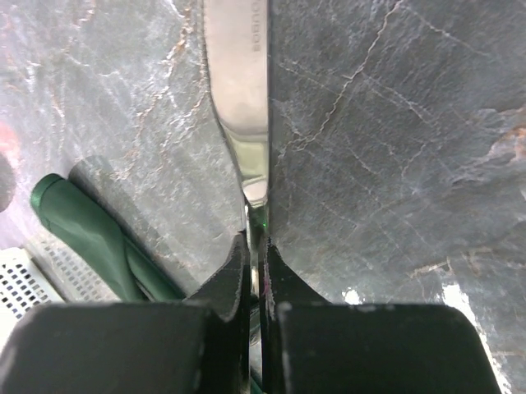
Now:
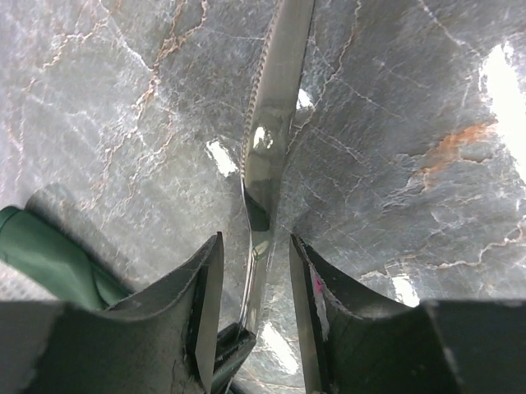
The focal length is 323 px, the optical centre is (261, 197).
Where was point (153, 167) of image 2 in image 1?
[183, 133]
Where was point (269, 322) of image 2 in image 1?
hidden
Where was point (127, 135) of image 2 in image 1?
[158, 96]
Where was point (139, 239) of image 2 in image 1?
[169, 213]
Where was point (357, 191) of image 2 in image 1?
[419, 161]
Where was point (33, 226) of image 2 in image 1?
[72, 195]
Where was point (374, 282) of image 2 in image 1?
[430, 279]
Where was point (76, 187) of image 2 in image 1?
[110, 156]
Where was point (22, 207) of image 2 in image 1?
[65, 177]
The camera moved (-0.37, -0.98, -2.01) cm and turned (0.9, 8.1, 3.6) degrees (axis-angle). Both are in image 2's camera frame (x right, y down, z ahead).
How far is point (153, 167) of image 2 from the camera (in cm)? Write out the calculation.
Match in image 1: (183, 133)
Lens distortion: small
Corrected for the turn = (183, 133) rotated by (-0.9, -8.1, -3.6) degrees = (129, 142)
Parallax in y = 142 - 167 = -25 px
Pixels from centre = 142 - 197 = -55 px
Depth = (focal length * move down - pixels from centre * move ahead) / parallax = (323 * (-0.98) - (-55) * (-2.01)) / (-25) = (-316.54 - 110.55) / (-25) = -427.09 / (-25) = 17.1 cm
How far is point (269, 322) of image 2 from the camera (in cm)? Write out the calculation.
Match in image 1: hidden, so can't triangulate
Depth by eye ~ 19.5 cm
